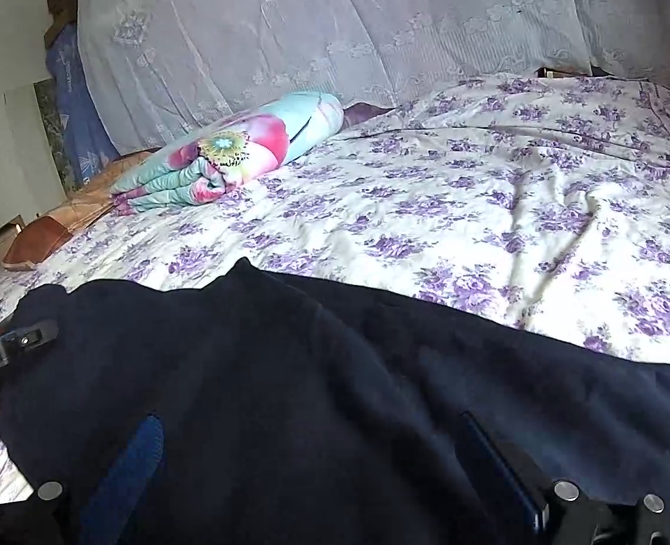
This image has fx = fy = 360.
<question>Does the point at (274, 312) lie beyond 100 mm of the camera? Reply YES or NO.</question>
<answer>YES</answer>
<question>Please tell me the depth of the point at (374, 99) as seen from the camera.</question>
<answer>Roughly 803 mm</answer>
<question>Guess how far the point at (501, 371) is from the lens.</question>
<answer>Roughly 161 mm</answer>
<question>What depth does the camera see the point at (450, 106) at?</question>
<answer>Roughly 623 mm</answer>
